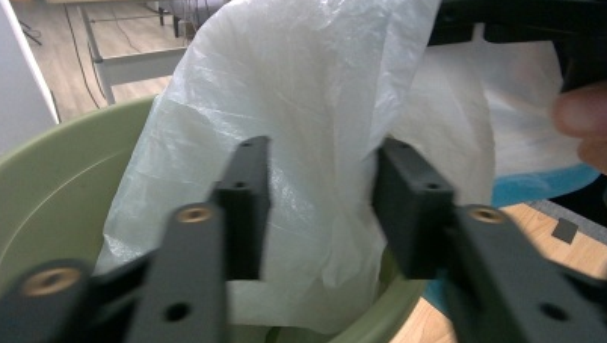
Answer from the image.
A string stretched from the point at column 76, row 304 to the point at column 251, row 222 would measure 3.8 cm.
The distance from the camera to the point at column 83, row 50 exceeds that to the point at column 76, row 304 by 288.6 cm.
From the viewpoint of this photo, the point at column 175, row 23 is 355.2 cm away.
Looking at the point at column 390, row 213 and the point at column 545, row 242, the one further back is the point at column 545, row 242.
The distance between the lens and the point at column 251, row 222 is 8.1 cm.
